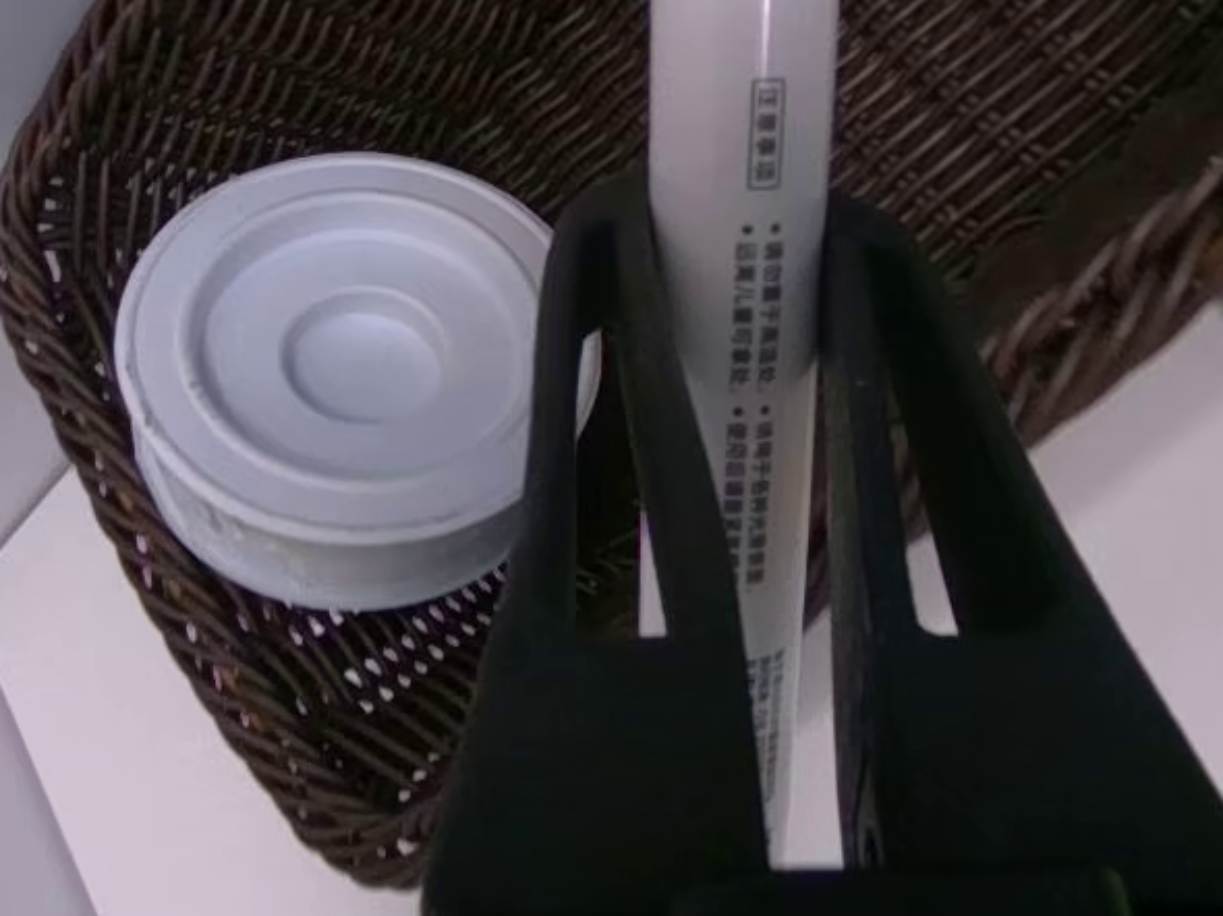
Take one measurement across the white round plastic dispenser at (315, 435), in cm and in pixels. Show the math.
Real size ≈ 11.0 cm
Endpoints: (297, 605), (347, 153)
Size in the image = sqrt((347 - 297)^2 + (605 - 153)^2) = 455 px
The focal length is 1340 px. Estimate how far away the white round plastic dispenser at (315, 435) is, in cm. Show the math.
Distance = focal length * real size / size in the image = 1340 * 11.0 / 455 = 32.4 cm
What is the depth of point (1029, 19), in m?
0.293
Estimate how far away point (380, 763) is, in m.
0.284
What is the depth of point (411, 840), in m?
0.270
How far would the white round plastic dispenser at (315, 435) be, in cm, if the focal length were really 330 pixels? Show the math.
Distance = focal length * real size / size in the image = 330 * 11.0 / 455 = 8.0 cm
